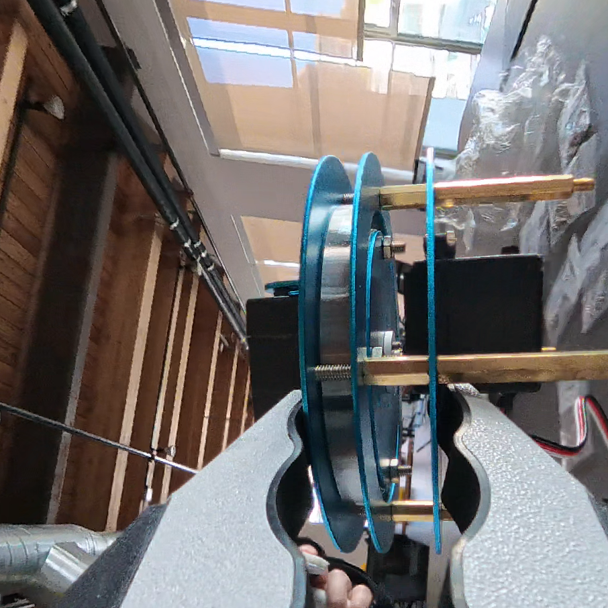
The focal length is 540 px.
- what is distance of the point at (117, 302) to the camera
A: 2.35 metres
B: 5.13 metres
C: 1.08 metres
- B
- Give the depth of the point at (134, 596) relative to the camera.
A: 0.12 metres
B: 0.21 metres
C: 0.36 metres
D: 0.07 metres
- D
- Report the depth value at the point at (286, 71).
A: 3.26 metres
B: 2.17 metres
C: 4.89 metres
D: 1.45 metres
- C
